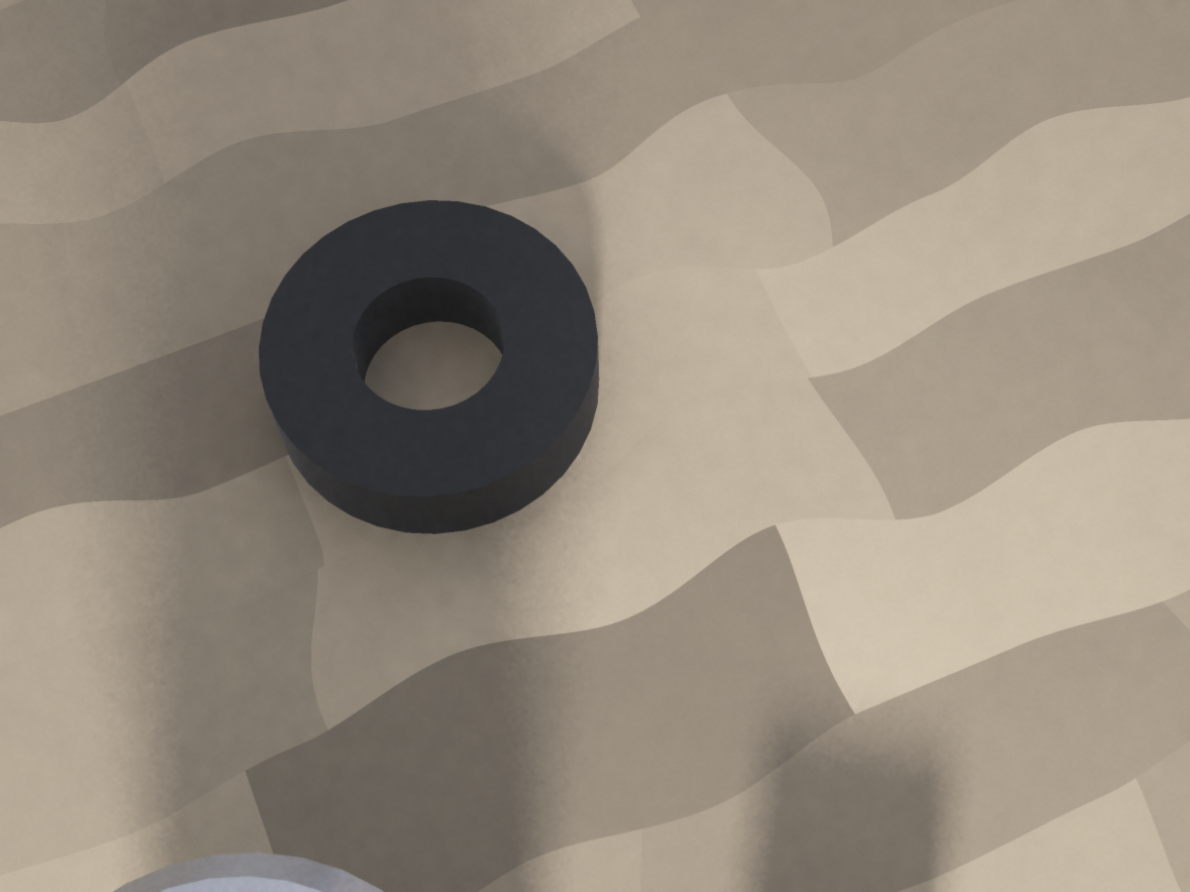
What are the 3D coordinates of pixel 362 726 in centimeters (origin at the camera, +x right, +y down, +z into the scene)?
(-4.7, 5.6, 36.6)

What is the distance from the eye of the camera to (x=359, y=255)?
393mm

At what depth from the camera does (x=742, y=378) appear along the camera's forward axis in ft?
1.31

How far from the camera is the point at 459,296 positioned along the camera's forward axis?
39.5cm

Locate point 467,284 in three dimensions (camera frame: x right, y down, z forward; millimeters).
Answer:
(-27, -34, 389)

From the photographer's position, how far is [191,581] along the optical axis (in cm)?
38.1

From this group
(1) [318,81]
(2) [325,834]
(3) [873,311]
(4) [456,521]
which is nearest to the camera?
(2) [325,834]

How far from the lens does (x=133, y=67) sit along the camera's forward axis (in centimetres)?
44.0

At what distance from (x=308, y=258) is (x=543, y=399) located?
62mm

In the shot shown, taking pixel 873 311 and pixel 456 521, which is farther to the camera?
pixel 873 311

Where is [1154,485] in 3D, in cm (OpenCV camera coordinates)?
(11.9, 0.8, 38.7)

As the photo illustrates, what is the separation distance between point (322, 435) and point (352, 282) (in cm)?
3.7

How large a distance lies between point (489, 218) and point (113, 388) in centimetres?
9.1

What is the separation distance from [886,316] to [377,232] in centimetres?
11.4

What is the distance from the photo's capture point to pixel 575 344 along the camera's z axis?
1.254ft

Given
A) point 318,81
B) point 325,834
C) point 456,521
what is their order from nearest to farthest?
point 325,834, point 456,521, point 318,81

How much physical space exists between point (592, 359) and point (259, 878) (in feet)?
0.56

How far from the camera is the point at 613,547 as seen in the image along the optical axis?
1.254 ft

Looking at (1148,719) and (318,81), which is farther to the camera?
(318,81)

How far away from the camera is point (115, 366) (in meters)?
0.40

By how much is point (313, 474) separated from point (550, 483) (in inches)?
1.96

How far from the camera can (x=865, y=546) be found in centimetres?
38.1
